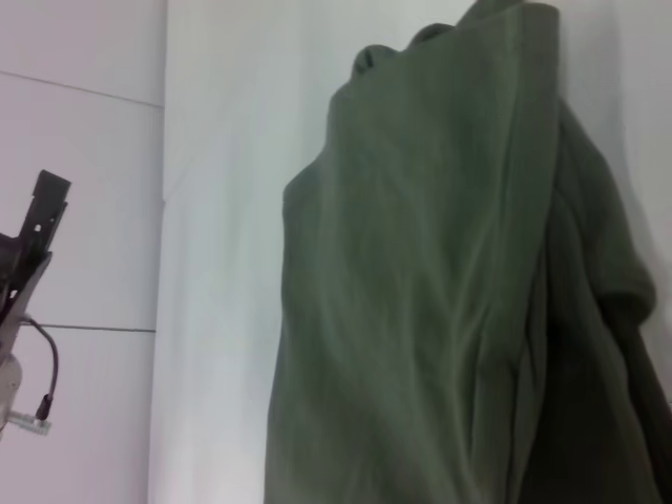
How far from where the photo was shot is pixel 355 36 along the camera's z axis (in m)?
0.463

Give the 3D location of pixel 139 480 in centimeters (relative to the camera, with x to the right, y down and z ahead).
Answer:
(-29.7, 32.9, 94.1)

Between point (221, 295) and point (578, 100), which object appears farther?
point (221, 295)

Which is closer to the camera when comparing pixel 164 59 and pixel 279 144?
pixel 279 144

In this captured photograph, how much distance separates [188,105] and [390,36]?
54.8 cm

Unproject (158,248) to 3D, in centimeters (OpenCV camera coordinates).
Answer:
(-29.9, -1.3, 103.6)

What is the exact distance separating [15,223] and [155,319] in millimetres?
247

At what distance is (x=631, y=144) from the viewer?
0.263 meters

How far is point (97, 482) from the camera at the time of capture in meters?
0.915

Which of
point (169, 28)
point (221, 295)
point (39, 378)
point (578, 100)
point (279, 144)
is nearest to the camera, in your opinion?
point (578, 100)

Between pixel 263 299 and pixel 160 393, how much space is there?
40.6cm

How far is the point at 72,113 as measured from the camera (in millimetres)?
1045

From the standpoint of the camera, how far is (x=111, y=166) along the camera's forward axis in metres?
1.056

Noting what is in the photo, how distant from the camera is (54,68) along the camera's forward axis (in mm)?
1048

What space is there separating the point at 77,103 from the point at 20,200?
0.644ft

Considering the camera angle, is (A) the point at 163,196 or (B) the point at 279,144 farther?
(A) the point at 163,196

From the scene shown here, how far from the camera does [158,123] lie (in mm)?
1113

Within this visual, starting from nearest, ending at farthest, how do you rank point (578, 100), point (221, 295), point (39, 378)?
1. point (578, 100)
2. point (221, 295)
3. point (39, 378)

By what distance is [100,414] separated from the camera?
937mm

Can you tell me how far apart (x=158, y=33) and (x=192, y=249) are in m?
0.551

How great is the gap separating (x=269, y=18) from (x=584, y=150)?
45.0 centimetres

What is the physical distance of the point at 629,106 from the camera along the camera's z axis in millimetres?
266

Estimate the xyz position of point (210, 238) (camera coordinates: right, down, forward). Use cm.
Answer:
(-15.4, -2.0, 74.5)
